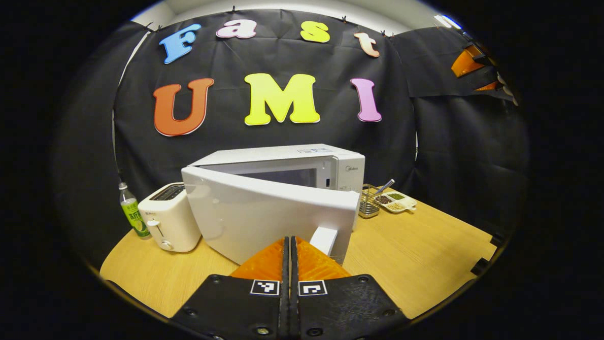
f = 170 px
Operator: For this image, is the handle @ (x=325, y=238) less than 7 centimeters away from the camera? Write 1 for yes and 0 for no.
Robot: 0
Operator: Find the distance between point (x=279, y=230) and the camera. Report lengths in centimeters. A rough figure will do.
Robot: Roughly 17 centimeters.
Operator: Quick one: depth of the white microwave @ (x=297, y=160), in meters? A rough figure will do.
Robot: Its depth is about 0.34 meters.
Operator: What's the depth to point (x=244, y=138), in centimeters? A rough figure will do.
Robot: Roughly 65 centimeters from the viewpoint.
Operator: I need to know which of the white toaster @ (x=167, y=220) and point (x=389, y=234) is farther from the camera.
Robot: It's point (x=389, y=234).
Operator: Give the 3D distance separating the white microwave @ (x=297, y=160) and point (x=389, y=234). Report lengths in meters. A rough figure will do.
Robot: 0.36 meters or so.
